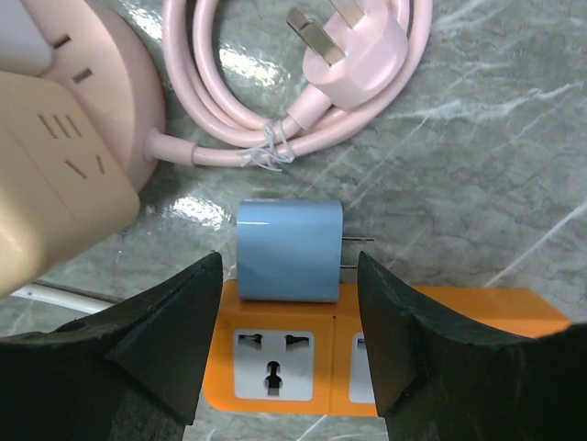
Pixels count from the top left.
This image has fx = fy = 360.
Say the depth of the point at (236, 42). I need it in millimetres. About 151 mm from the camera.
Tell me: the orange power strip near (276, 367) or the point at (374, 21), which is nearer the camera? Going with the point at (374, 21).
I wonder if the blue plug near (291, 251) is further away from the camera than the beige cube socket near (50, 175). yep
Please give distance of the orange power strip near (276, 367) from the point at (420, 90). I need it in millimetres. approx 132 mm
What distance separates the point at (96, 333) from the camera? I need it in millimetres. It's roughly 69 mm from the lens.
